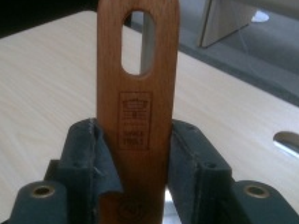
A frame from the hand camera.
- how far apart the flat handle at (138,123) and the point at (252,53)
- 2005 mm
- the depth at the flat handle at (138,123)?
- 94 mm
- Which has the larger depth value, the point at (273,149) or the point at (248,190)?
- the point at (273,149)
